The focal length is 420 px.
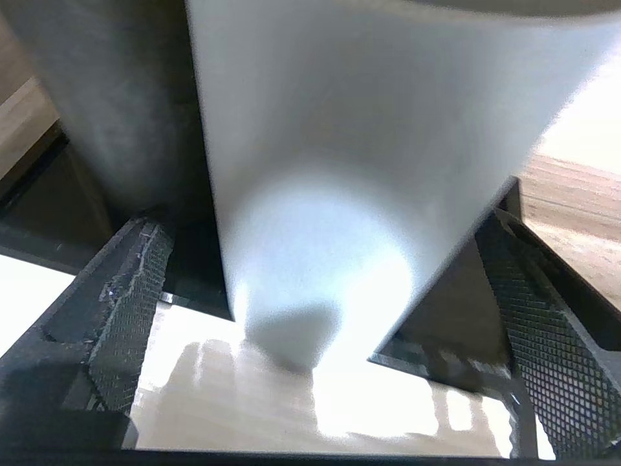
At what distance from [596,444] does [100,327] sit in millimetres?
87

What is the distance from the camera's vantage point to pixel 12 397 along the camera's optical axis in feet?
0.200

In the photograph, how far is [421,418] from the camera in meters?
0.133

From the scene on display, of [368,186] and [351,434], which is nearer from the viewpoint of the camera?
[368,186]

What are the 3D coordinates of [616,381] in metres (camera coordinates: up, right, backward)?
(-0.024, 0.049, -0.069)

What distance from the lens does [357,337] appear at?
0.115 metres

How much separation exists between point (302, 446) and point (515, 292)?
0.076 metres

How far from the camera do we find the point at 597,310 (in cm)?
8.2

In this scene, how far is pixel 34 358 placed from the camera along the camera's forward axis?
0.067 meters

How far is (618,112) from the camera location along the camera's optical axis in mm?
179

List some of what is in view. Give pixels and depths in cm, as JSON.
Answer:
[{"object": "darker cup", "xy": [121, 109], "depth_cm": 11.0}, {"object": "grey cup", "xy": [361, 162], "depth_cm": 6.3}]

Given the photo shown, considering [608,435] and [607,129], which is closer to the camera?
[608,435]

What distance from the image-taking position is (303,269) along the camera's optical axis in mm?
90

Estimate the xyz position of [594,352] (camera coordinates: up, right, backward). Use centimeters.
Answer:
(-2.1, 4.9, -7.4)

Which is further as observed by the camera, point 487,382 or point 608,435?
point 487,382

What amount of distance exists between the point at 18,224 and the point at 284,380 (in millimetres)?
117

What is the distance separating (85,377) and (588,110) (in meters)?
0.205

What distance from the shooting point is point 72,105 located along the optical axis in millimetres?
112
